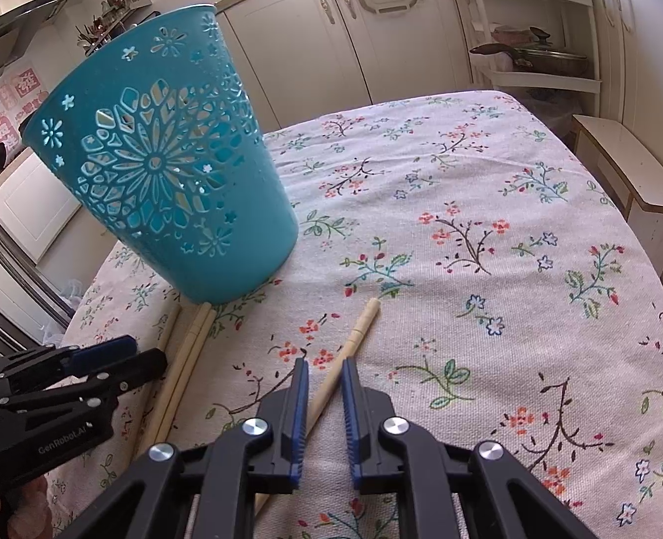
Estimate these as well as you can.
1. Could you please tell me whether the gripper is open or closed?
Slightly open
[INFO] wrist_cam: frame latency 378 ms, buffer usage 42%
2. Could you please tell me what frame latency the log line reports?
The reported frame latency is 378 ms.
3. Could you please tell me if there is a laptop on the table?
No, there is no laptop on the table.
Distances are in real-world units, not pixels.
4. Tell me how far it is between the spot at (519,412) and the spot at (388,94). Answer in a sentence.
Going straight from the spot at (519,412) to the spot at (388,94) covers 1.085 m.
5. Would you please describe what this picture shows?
A black gripper reaches over a table covered with a floral cloth, where thin wooden sticks lie near a teal container with cut-out flower patterns.
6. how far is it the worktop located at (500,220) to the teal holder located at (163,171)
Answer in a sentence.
The actual distance between the worktop located at (500,220) and the teal holder located at (163,171) is close to 0.175 m.
